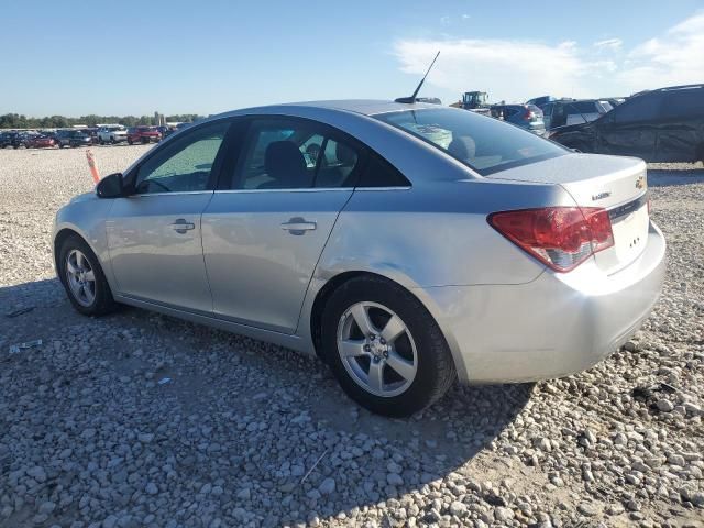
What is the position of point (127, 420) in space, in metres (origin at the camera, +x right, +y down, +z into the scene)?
(-1.23, 0.85, 3.24)

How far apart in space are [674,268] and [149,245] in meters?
4.71

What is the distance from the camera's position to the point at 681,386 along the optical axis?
10.9 feet

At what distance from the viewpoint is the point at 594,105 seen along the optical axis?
2045 centimetres

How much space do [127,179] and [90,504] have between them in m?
2.47

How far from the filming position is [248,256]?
3498 mm

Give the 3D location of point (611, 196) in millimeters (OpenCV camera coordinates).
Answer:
(1212, -316, 2777)

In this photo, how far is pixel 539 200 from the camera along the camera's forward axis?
2549 mm

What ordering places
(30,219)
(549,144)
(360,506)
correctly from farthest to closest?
(30,219) → (549,144) → (360,506)

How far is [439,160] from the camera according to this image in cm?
290

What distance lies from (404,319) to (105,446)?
64.5 inches

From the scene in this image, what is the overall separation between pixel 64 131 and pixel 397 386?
179ft

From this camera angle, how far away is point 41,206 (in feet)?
40.3

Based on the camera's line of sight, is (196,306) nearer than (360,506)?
No

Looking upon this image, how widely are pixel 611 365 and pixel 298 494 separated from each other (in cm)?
210

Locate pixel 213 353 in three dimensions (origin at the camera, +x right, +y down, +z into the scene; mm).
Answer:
(-944, 613, 4059)

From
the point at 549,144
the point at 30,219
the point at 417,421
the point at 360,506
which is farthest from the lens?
the point at 30,219

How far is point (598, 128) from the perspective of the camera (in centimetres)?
1346

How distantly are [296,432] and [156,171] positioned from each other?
2.25m

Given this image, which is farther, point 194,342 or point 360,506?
point 194,342

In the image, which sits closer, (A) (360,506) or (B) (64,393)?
(A) (360,506)

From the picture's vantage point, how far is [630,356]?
3.71 m

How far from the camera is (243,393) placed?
3.51 m
